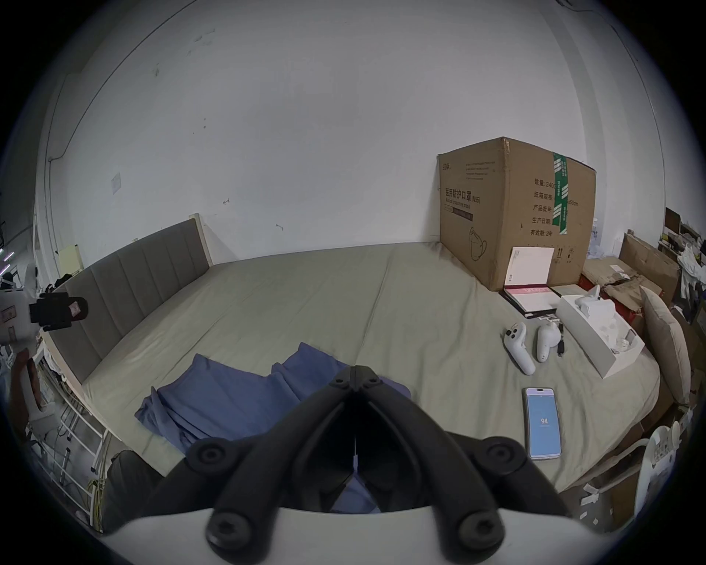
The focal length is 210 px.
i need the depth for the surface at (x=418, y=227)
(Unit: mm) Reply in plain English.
From where the picture was taken, the surface at (x=418, y=227) is about 1136 millimetres away.

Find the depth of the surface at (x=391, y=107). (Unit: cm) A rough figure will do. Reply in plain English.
The depth of the surface at (x=391, y=107) is 83 centimetres.

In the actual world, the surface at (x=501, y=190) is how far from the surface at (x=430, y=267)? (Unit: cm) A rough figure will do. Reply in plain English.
Between the surface at (x=501, y=190) and the surface at (x=430, y=267), the distance is 41 centimetres.

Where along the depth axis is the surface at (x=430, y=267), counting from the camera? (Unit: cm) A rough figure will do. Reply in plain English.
In camera coordinates, the surface at (x=430, y=267) has a depth of 81 centimetres.

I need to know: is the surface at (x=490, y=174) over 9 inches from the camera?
Yes.

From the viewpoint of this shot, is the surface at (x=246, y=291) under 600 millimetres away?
No.

